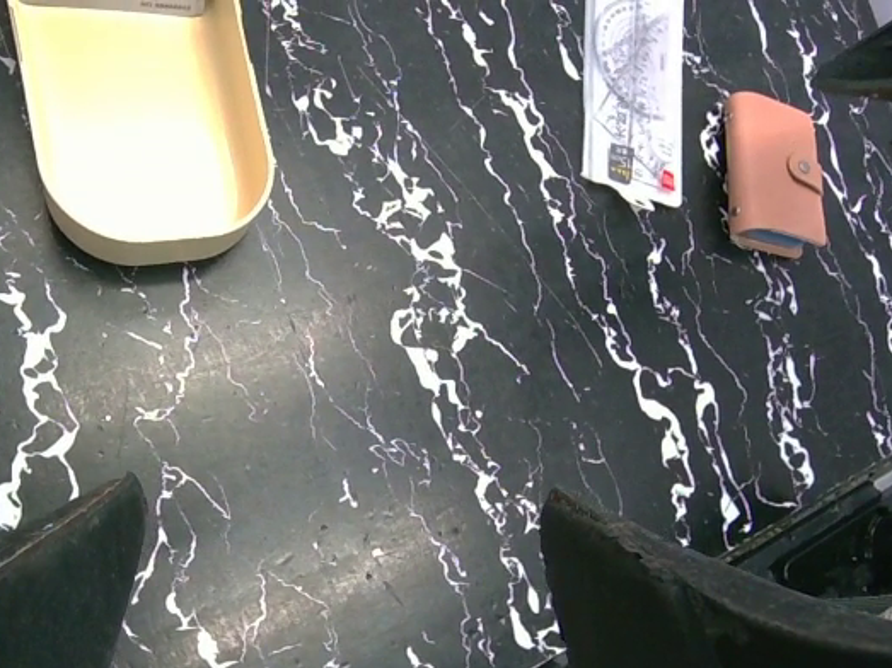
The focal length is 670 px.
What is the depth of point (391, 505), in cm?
35.7
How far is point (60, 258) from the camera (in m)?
0.314
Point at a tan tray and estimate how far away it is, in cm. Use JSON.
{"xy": [152, 152], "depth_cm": 33.2}
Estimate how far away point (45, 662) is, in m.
0.102
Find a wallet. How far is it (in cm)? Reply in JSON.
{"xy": [775, 171], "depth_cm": 46.2}
